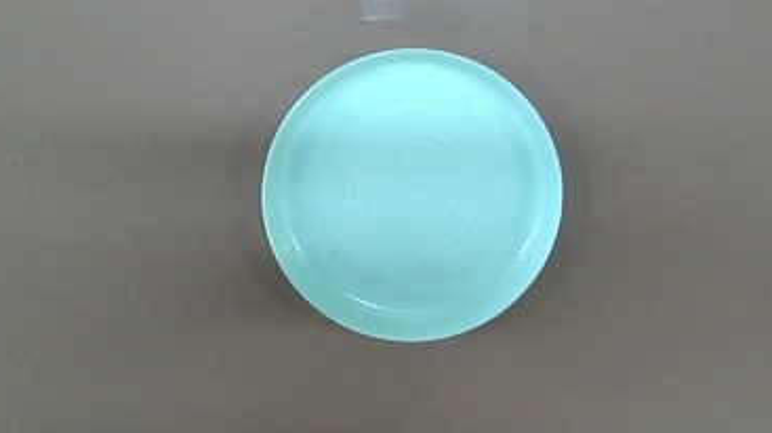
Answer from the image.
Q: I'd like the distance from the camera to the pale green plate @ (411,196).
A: about 51.8 centimeters
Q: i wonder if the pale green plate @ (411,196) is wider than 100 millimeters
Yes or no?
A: yes
